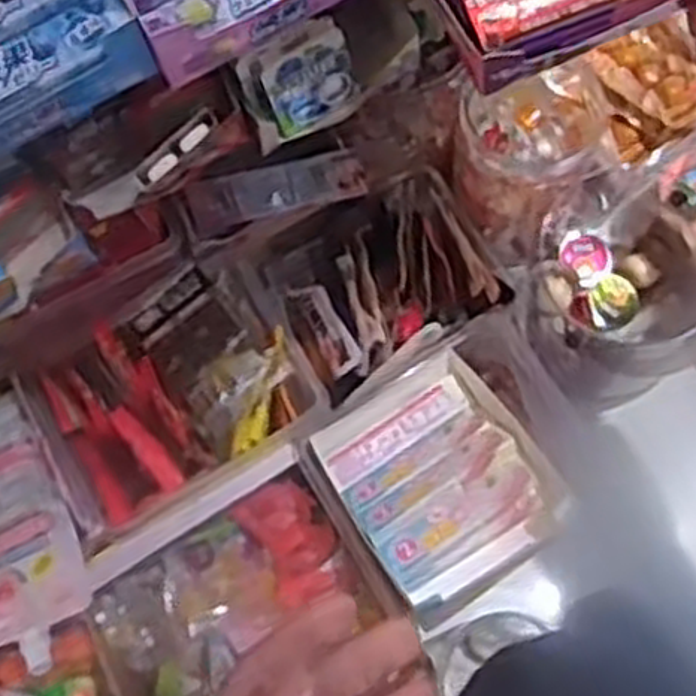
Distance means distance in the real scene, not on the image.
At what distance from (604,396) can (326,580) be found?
274mm

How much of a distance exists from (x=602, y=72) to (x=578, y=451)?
0.33m

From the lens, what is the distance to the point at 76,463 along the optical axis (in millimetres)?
837

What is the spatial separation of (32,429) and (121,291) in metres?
0.13

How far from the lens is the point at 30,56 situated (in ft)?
1.61

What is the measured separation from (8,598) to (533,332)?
0.45 metres

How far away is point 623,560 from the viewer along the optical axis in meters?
0.89

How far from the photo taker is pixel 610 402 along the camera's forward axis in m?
0.91

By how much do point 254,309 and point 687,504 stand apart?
0.40m

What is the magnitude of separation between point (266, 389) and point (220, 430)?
0.05 m

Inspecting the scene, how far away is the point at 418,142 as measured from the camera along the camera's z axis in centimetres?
89.1

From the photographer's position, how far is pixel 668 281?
0.92m

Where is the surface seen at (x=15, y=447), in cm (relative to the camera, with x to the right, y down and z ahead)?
(-26.2, 7.5, 86.5)

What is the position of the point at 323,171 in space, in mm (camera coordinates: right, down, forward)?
(-21, -148, 875)

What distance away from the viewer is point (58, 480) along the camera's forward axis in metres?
0.83

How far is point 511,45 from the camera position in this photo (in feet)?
1.52

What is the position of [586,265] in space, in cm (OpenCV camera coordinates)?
(21.5, -7.6, 96.1)

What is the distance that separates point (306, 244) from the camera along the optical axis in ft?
2.87
